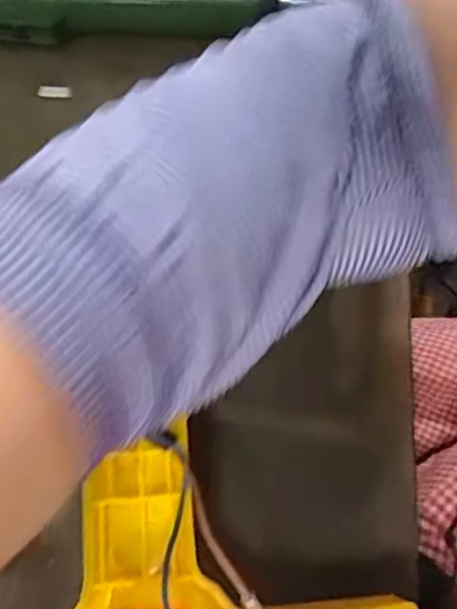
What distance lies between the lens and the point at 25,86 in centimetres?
33.1

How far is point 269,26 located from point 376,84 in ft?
0.145

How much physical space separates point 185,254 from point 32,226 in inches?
1.43

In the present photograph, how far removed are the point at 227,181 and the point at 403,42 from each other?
2.55 inches

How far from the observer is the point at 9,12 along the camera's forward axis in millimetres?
322

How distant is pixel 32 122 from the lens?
12.93 inches

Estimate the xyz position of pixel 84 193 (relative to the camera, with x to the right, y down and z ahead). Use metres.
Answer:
(-0.034, -0.026, 0.144)

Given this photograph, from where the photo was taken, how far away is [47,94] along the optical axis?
1.093 ft

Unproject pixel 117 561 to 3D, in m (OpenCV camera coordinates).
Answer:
(-0.039, 0.090, 0.229)

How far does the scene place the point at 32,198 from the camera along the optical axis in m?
0.145

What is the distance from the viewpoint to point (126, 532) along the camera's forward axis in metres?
0.231

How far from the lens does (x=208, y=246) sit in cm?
15.4

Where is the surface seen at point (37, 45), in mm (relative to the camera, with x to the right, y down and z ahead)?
(-109, -148, 334)

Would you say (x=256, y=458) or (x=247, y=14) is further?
(x=247, y=14)

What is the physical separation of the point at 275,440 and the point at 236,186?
144 millimetres

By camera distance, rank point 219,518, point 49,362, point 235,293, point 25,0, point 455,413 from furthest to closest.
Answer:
point 455,413 → point 25,0 → point 219,518 → point 235,293 → point 49,362

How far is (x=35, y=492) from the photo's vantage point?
0.137 metres

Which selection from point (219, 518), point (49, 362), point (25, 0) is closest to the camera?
point (49, 362)

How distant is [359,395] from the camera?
0.916 feet

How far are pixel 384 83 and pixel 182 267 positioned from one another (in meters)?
0.078

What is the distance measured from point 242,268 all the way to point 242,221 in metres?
0.012

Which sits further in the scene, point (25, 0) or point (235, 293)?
point (25, 0)

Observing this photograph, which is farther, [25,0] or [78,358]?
[25,0]
